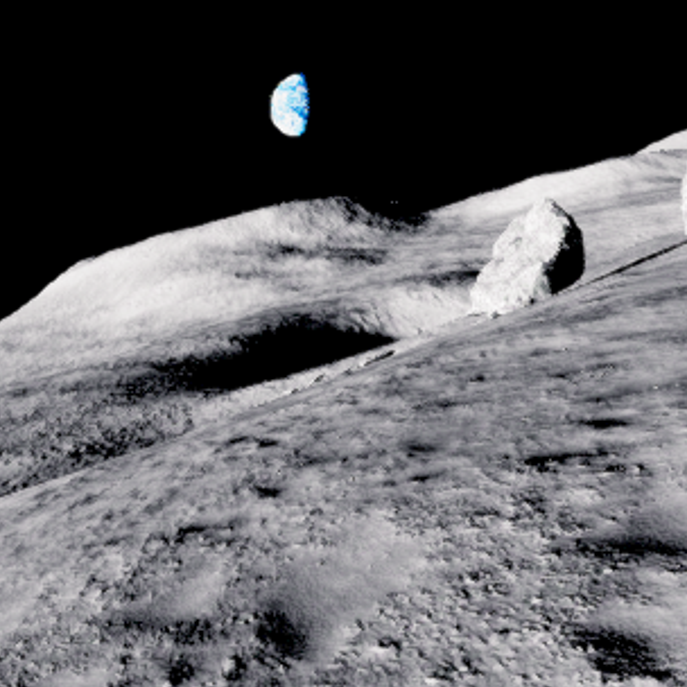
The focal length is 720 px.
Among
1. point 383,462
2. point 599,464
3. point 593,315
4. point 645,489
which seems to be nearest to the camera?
point 645,489

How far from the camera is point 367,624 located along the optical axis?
5153mm

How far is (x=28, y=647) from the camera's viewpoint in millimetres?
6678

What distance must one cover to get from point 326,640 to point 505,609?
1221 mm

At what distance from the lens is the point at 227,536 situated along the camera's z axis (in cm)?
804

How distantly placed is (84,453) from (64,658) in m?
70.5

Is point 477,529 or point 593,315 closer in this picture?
point 477,529

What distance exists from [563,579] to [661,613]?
78 centimetres

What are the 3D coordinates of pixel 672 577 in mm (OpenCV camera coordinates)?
(1982, 1379, 4485)

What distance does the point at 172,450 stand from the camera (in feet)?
60.0

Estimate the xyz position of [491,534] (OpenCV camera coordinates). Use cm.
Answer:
(118, 148, 592)

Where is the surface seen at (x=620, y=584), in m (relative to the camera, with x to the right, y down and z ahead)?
(1.71, 1.45, 4.60)

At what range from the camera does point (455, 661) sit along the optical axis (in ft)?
14.4

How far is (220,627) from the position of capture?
19.2 ft

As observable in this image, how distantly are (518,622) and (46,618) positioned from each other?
4786mm

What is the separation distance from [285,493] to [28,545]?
4.50 meters

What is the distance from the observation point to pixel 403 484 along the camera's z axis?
785cm

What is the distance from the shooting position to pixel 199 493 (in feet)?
34.9

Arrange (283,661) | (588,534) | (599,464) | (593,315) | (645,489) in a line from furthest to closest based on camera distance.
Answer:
(593,315) → (599,464) → (645,489) → (588,534) → (283,661)

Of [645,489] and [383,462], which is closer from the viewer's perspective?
[645,489]

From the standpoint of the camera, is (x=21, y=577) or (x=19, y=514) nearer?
(x=21, y=577)

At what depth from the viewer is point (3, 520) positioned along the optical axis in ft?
52.4

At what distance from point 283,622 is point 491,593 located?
157 cm
